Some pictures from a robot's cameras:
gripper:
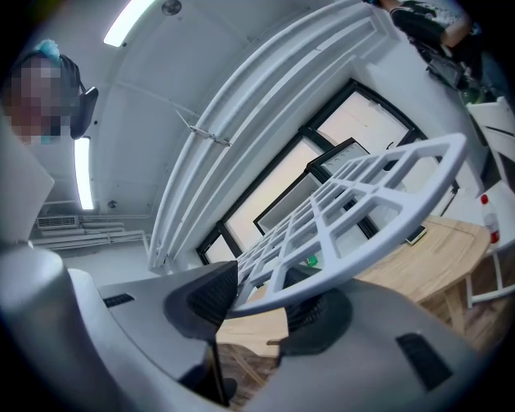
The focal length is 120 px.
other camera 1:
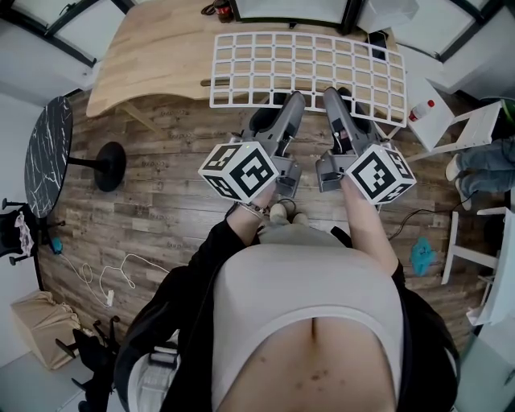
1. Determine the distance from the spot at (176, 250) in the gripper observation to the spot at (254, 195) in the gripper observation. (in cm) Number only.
194.4
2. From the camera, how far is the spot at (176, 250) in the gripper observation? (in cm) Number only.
208.9
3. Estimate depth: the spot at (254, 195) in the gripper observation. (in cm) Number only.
152.2
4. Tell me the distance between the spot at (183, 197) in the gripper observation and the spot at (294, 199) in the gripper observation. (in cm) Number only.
115.9
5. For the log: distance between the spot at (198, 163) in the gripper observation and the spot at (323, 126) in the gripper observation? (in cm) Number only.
130.7
